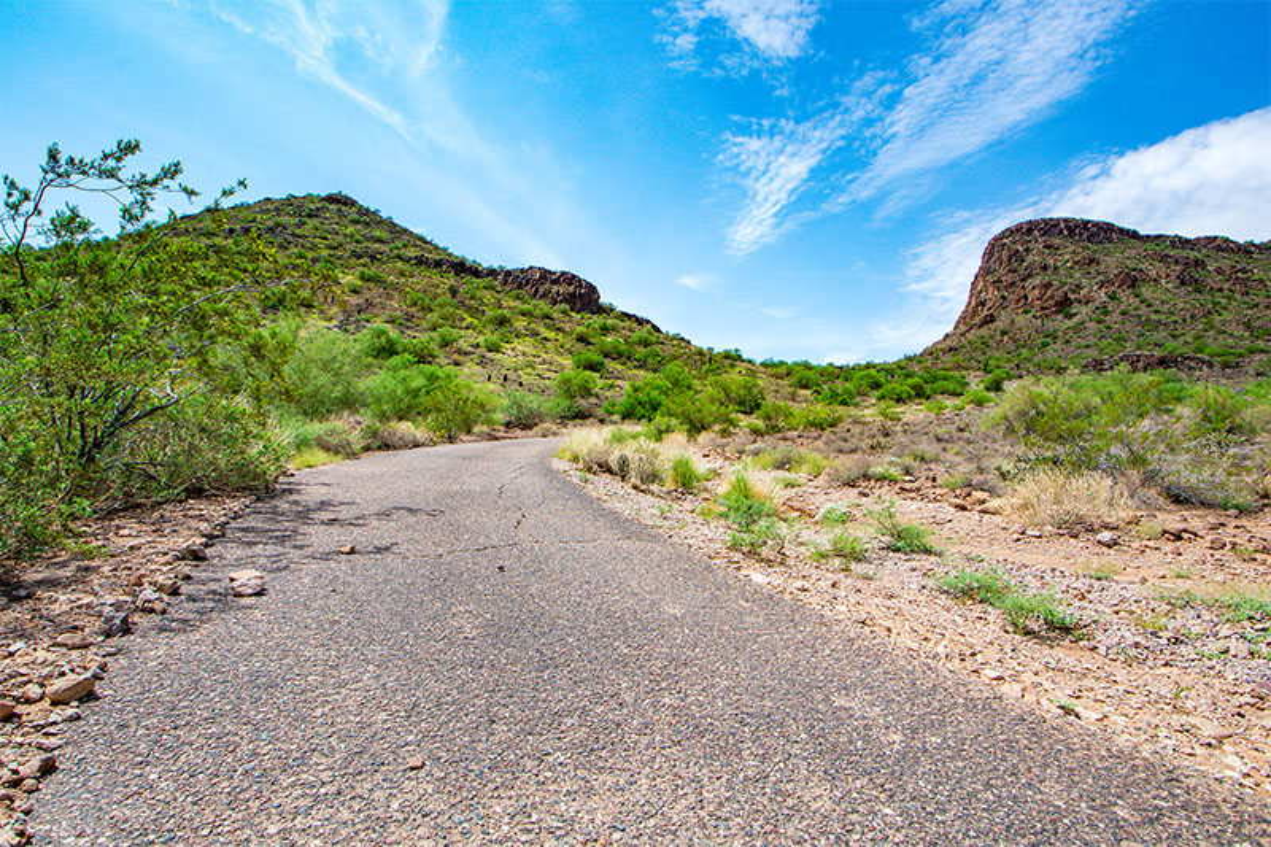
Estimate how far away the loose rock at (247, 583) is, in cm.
400.8
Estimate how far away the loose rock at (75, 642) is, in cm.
294.7
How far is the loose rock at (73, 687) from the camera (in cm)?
245.5
